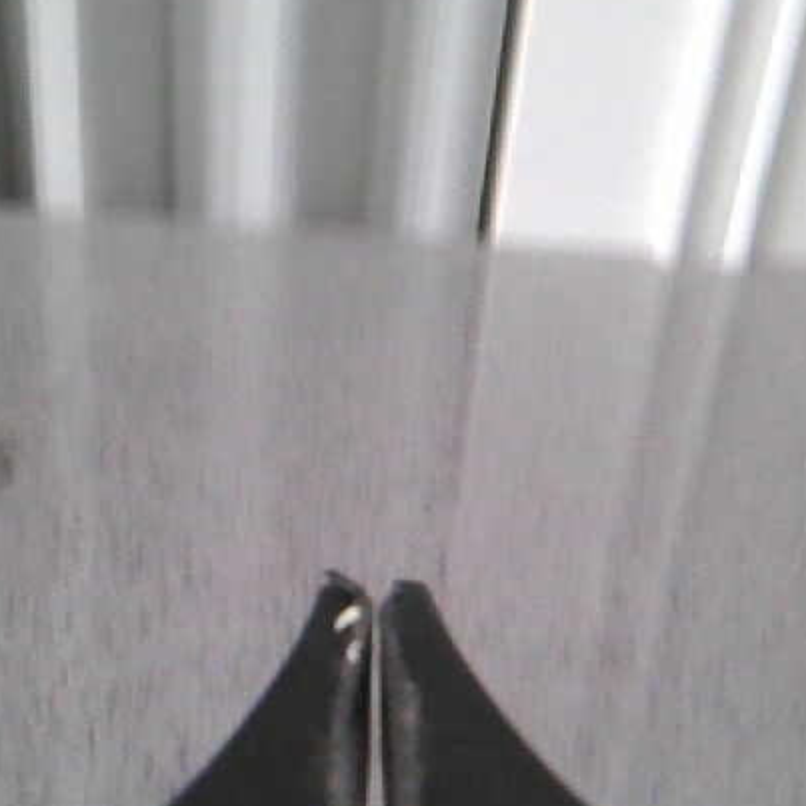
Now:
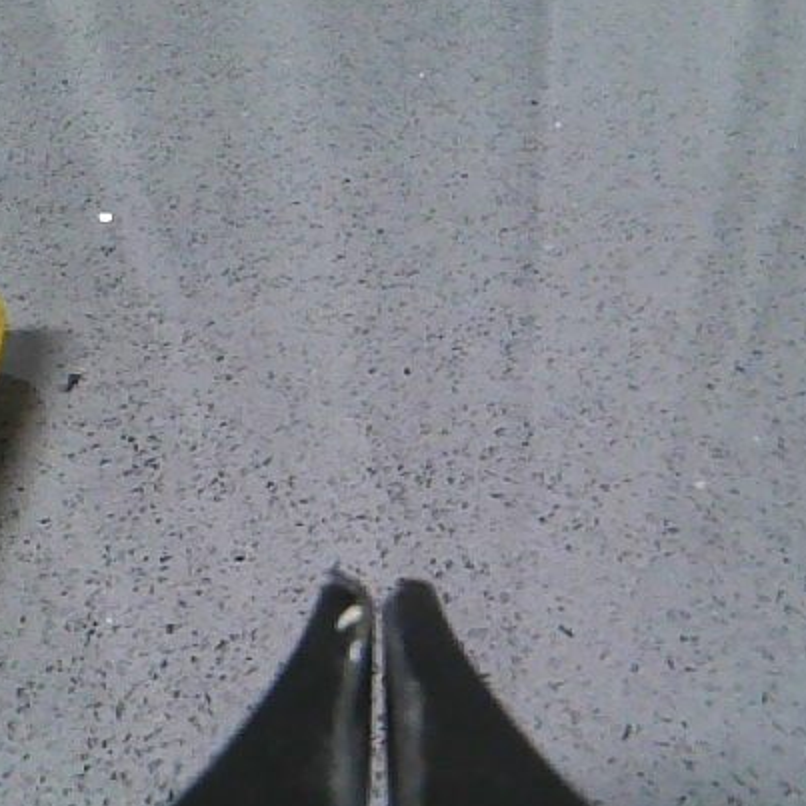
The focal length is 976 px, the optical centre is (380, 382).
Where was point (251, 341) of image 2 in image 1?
[186, 465]
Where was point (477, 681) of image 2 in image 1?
on the gripper
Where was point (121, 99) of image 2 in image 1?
[97, 289]
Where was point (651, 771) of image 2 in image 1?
out of view
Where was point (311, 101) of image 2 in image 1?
[270, 314]
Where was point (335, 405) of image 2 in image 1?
[259, 520]
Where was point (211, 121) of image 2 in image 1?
[177, 314]
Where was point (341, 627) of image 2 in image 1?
on the gripper
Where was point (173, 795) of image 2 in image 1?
out of view
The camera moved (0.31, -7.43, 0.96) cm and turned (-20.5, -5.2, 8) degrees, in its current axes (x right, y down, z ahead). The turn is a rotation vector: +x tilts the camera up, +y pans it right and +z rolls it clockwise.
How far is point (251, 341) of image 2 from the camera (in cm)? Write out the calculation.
Same point in image 1: (186, 465)
Lens distortion: small
Without the rotation = (186, 465) rotated by (20.5, 5.2, -8) degrees = (262, 132)
Disparity in y = 132 − 341 = -209 px
Pixels from centre = 132 − 382 = -250 px
Depth = (focal length × move down − pixels from centre × move ahead) ÷ disparity = (976 × (-7.43) − (-250) × 0.96) ÷ (-209) = (-7251.68 − (-240)) ÷ (-209) = -7011.68 ÷ (-209) = 33.5 cm
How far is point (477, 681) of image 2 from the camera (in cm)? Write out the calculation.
Same point in image 1: it moves with the camera, so can't triangulate
Estimated depth ≈ 9.1 cm
